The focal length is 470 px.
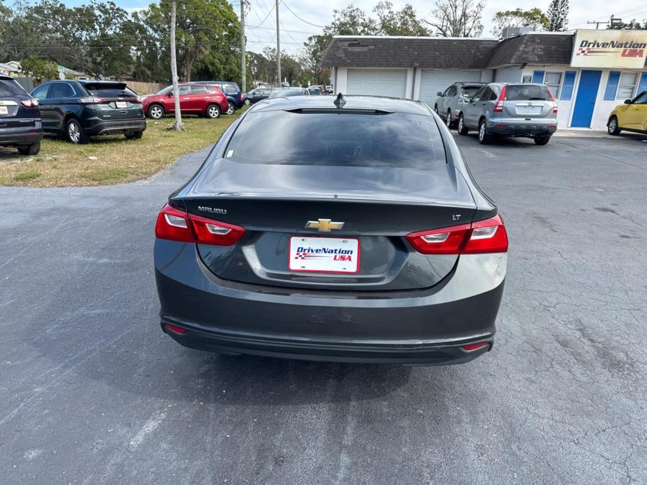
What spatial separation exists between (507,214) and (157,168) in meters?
6.61

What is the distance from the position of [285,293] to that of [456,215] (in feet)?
2.92

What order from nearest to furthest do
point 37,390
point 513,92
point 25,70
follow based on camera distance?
point 37,390
point 513,92
point 25,70

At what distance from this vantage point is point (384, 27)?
56.2 metres

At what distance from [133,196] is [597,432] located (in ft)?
21.6

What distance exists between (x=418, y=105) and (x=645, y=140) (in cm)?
1700

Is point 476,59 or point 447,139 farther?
point 476,59

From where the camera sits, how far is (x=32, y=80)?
102 ft

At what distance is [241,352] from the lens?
2.39 m

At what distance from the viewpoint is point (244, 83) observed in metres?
35.8

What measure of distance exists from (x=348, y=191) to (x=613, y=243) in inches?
175

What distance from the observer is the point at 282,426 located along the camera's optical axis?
243cm

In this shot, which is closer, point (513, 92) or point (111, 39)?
point (513, 92)

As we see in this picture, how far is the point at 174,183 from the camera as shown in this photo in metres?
8.04

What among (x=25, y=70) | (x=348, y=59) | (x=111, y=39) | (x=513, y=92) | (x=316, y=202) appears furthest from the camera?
(x=111, y=39)

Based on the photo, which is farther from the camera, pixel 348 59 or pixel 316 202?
pixel 348 59

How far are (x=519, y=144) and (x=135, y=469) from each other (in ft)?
49.2

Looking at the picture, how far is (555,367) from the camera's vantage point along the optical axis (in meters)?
2.96

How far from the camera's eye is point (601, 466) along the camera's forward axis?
218cm

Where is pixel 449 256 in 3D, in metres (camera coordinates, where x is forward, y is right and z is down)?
(2.22, 0.60, 0.07)

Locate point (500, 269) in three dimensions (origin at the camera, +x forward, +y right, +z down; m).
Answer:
(2.32, 0.88, 0.13)

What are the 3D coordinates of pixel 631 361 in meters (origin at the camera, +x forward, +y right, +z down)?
(3.04, 2.01, 0.77)

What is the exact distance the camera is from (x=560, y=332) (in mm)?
3396
